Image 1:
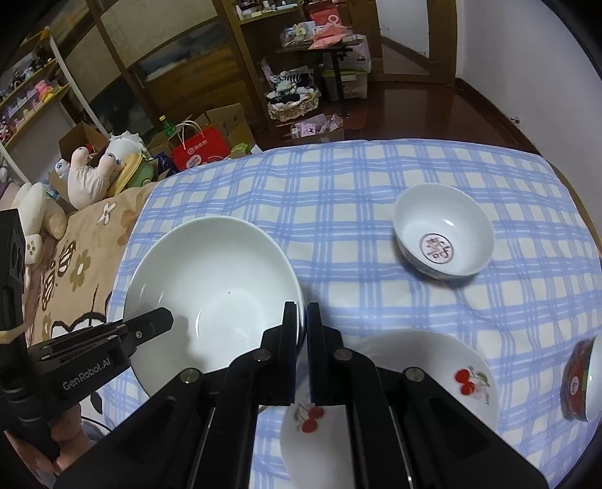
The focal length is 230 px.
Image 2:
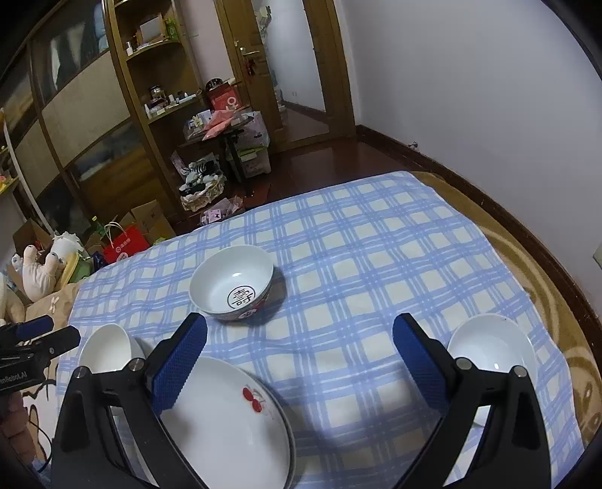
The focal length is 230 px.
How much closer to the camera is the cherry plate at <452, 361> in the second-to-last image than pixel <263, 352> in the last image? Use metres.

0.076 m

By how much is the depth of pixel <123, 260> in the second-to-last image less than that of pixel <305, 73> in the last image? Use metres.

1.350 m

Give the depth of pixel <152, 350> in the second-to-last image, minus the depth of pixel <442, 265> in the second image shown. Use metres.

-0.125 m

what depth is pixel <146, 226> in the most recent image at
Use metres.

1.012 m

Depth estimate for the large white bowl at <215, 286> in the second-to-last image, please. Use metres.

0.177 m

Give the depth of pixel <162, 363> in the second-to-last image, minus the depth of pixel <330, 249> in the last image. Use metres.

-0.185 m

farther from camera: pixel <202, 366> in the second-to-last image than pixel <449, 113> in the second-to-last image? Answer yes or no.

no

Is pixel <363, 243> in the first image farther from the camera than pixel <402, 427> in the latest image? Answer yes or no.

yes

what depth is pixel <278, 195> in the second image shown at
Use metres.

1.360 m

